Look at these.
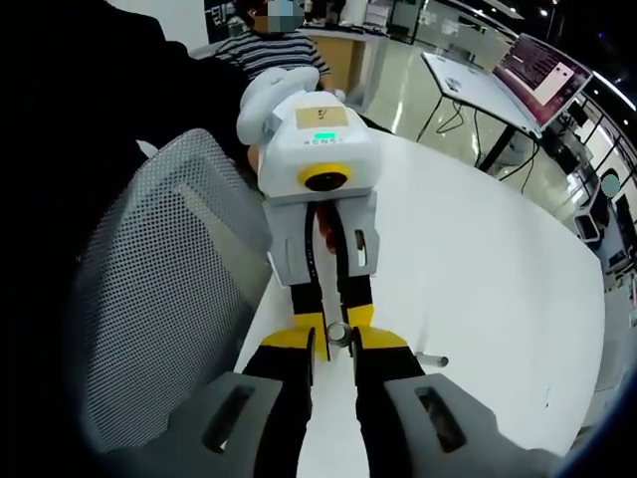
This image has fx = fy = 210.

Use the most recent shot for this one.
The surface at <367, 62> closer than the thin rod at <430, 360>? no
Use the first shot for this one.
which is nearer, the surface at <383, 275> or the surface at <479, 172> the surface at <383, 275>
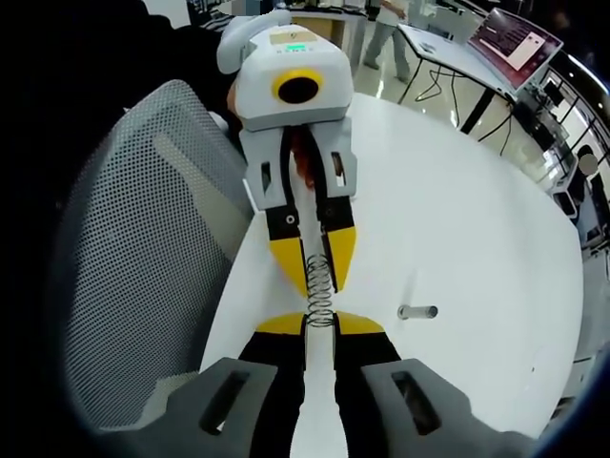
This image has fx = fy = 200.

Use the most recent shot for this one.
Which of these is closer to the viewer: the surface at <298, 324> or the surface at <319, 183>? the surface at <298, 324>
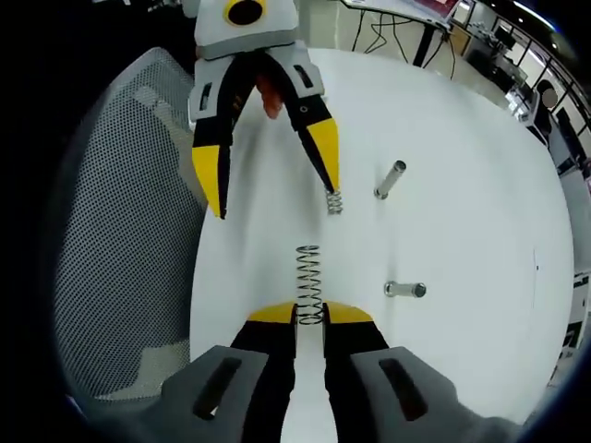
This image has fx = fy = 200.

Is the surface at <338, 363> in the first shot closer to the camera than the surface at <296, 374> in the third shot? no
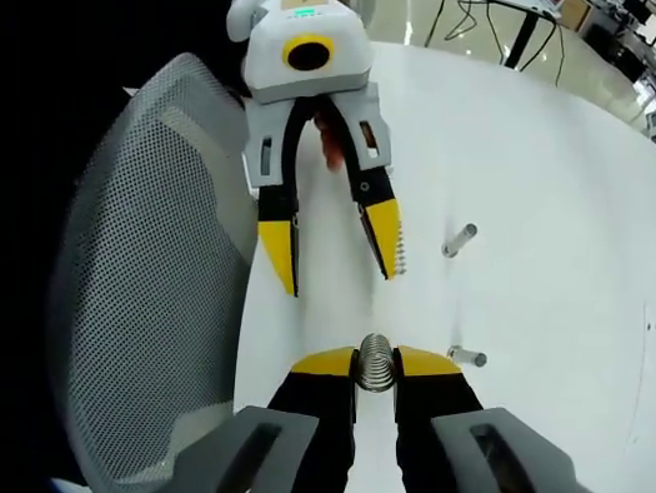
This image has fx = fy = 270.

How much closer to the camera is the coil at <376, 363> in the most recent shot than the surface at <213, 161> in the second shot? 8.7 centimeters
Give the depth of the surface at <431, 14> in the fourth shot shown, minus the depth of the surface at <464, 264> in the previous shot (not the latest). 137.6 centimeters
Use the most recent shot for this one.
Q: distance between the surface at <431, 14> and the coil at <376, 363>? 271.1 centimeters
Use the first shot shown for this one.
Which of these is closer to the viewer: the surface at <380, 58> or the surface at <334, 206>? the surface at <334, 206>
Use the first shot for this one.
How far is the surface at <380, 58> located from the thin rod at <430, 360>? 260.6 centimeters
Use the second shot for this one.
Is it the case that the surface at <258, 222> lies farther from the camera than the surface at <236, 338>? yes
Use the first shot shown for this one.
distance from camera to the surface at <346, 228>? 15.2 centimeters
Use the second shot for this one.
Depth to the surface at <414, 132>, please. 31.0 centimeters
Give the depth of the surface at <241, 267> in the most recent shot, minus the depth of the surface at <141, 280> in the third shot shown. 15.0 centimeters
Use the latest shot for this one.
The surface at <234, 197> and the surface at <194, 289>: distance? 11.0 centimeters
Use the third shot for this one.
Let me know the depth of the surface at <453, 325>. 15.3 centimeters
